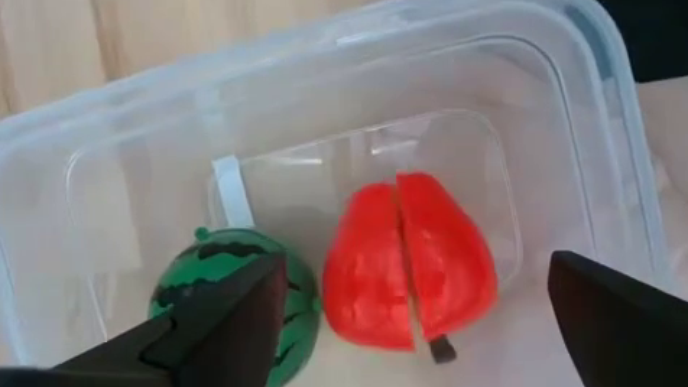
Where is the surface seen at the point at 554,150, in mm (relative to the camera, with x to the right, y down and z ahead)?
(80, -16, 173)

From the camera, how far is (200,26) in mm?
199

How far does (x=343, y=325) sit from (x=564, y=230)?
0.093 meters

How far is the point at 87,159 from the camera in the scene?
0.218 m

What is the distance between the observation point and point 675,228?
0.552 ft

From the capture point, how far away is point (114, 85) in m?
0.121

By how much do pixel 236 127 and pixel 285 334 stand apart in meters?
0.088

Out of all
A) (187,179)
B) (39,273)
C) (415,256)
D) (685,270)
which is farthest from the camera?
(39,273)

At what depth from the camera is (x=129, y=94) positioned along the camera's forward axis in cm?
12.0

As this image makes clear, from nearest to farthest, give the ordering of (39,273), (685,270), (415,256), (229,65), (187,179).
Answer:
(229,65)
(415,256)
(685,270)
(187,179)
(39,273)

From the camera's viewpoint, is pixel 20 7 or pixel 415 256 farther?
pixel 20 7

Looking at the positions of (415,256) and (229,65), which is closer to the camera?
(229,65)

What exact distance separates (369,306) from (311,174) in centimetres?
6.6

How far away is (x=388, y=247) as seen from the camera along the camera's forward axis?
150 mm

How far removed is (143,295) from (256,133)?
0.305 ft

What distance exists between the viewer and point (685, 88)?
15.6 centimetres

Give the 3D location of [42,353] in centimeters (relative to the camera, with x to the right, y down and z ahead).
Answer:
(-14.3, 7.6, 23.6)

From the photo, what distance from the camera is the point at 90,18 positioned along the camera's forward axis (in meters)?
0.209

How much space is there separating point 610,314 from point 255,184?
0.492 ft

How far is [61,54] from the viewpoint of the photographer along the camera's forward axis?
21.4 cm

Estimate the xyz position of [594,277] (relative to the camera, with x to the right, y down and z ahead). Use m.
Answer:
(0.049, 0.016, 0.087)

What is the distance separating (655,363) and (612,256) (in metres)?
0.118
